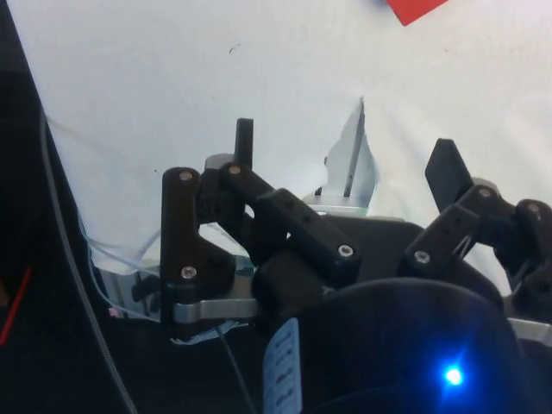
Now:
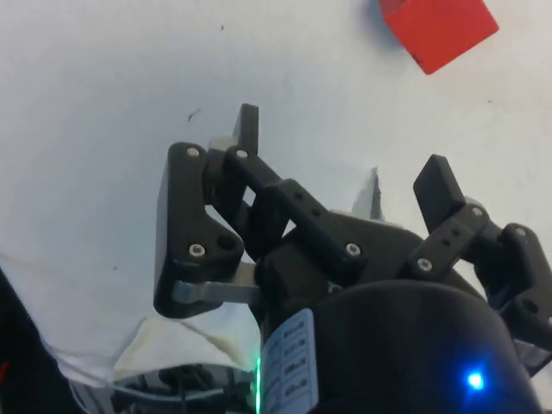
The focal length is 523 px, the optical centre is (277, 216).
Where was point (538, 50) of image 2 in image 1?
[480, 15]
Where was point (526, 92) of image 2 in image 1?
[471, 45]
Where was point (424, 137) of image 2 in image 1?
[399, 75]
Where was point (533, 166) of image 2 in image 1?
[474, 101]
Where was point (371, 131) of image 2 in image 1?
[361, 68]
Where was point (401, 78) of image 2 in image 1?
[385, 29]
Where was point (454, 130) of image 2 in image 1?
[420, 70]
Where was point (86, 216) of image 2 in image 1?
[140, 124]
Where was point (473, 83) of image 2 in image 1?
[434, 36]
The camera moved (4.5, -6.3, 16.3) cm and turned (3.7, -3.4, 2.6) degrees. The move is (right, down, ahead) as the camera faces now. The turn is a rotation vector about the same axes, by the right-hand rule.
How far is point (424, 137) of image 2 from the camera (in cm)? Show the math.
In image 1: (399, 75)
Lens distortion: small
Corrected for the turn = (399, 75) rotated by (-3.7, 3.4, -2.6) degrees = (424, 103)
Disparity in y = 103 - 137 = -34 px
Pixels from centre = 103 - 216 = -113 px
Depth = (focal length * move down - pixels from centre * move ahead) / disparity = (523 * (-6.3) - (-113) * 16.3) / (-34) = (-3294.9 - (-1841.9)) / (-34) = -1453 / (-34) = 42.7 cm
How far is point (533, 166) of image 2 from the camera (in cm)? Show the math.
In image 1: (474, 101)
Lens distortion: small
Corrected for the turn = (474, 101) rotated by (-3.7, 3.4, -2.6) degrees = (503, 124)
Disparity in y = 124 - 166 = -42 px
Pixels from centre = 124 - 216 = -92 px
Depth = (focal length * move down - pixels from centre * move ahead) / disparity = (523 * (-6.3) - (-92) * 16.3) / (-42) = (-3294.9 - (-1499.6)) / (-42) = -1795.3 / (-42) = 42.7 cm
